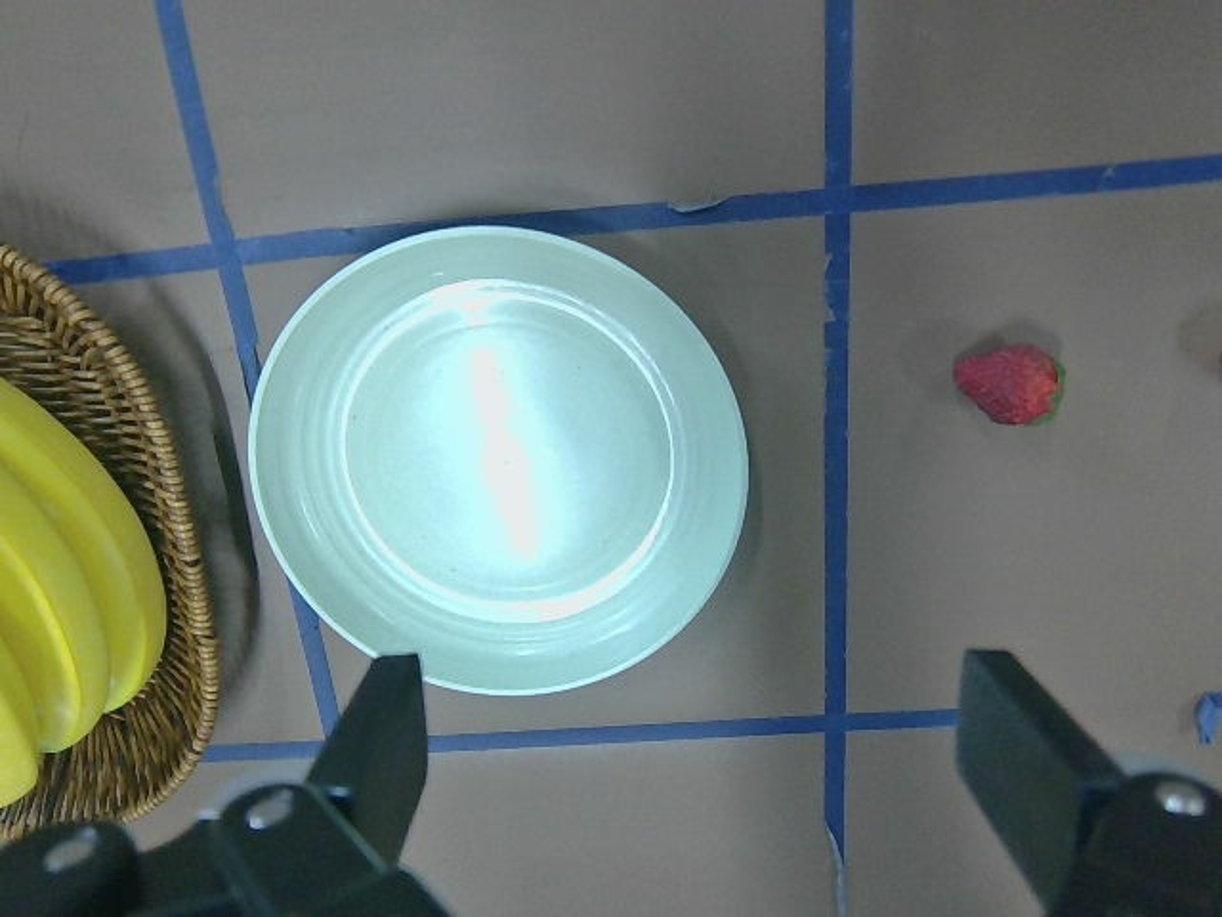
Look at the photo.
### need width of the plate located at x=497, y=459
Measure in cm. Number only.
19.7

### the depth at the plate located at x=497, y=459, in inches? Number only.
14.5

